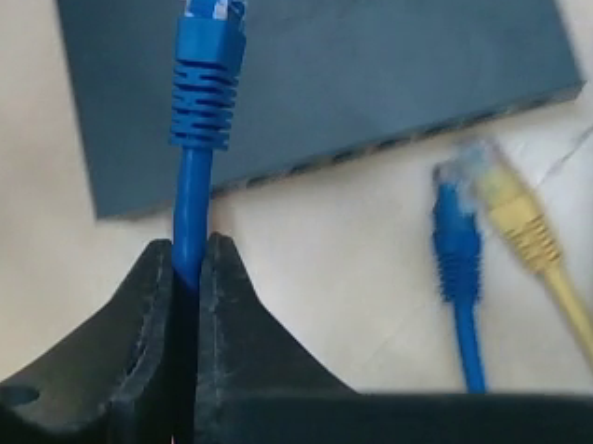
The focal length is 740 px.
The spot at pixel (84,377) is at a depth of 7.9 cm.
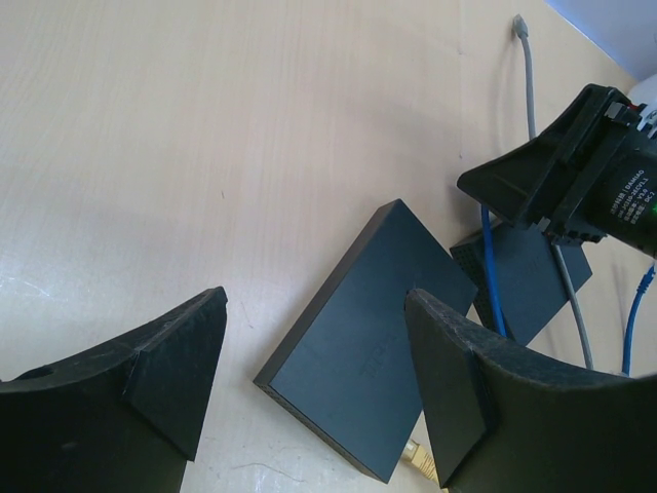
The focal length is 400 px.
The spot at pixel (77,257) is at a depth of 19.7 cm.
